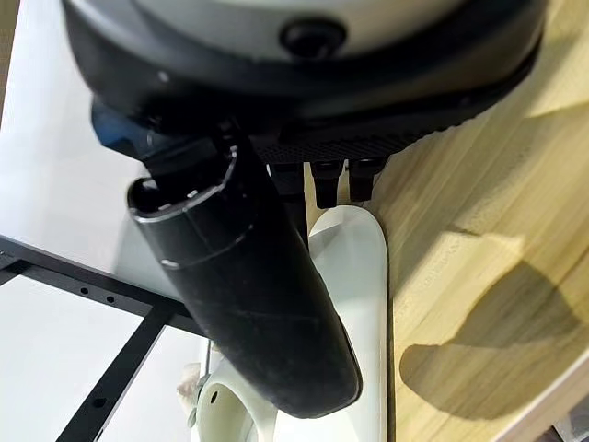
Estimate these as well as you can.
What's the camera's distance to the spot at pixel 531,64?
1) 0.101 m 2) 0.063 m
=> 2)
If I drew a straight line from the spot at pixel 477,307 to the spot at pixel 387,345, how long would it be?
1) 0.061 m 2) 0.028 m
=> 1)
If I'm looking through this camera, how far away is the spot at pixel 479,308?
1) 0.308 m 2) 0.465 m 3) 0.135 m 4) 0.204 m
=> 3)
Under 0.07 m from the camera, the spot at pixel 547,250?
1) Yes 2) No
=> 2)
Depth check: is the spot at pixel 281,356 in front of the spot at pixel 477,307 from the camera's point of view?
1) Yes 2) No
=> 1)
Check: the spot at pixel 470,271 nearer than 0.06 m to camera?
1) Yes 2) No
=> 2)
I'm wondering how far the spot at pixel 531,64 is from the spot at pixel 470,271.
1) 0.212 m 2) 0.110 m 3) 0.410 m 4) 0.057 m
=> 2)
